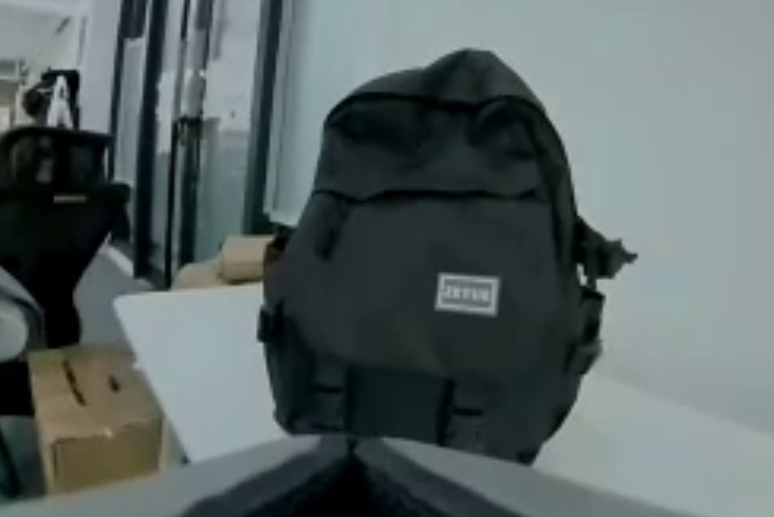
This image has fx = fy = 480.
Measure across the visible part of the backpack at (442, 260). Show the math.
True size: about 29.1 cm
Opposite edges: (305, 212), (601, 317)
Size in the image = sqrt((601 - 305)^2 + (317 - 212)^2) = 314 px
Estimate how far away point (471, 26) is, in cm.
100.3
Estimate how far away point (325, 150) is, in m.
0.483
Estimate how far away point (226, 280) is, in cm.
119.9
